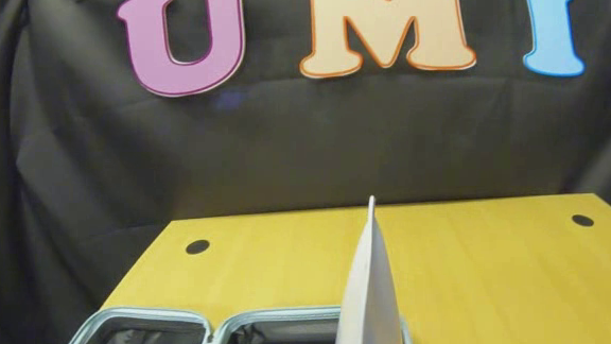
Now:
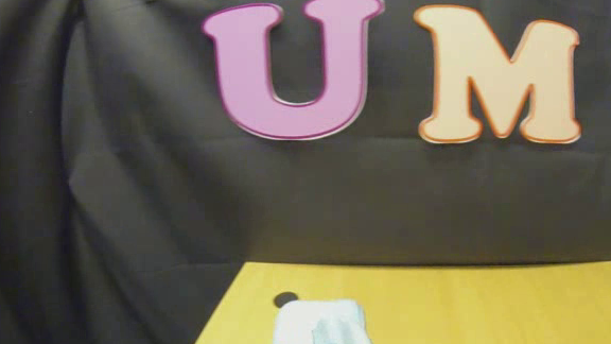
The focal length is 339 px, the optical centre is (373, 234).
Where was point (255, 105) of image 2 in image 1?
[157, 69]
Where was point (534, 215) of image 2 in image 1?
[440, 146]
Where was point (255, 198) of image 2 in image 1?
[167, 155]
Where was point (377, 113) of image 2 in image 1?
[262, 59]
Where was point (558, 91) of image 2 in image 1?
[444, 22]
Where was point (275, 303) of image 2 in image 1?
[188, 250]
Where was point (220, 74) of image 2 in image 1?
[130, 49]
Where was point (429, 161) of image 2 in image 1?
[317, 98]
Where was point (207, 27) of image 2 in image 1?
[119, 12]
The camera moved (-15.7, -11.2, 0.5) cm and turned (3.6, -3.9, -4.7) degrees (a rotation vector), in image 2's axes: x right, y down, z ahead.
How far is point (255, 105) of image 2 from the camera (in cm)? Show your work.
In image 1: (157, 69)
Lens distortion: too large to triangulate
Estimated depth ≈ 59.1 cm
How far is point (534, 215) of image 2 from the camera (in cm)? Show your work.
In image 1: (440, 146)
Lens distortion: too large to triangulate
Estimated depth ≈ 72.6 cm
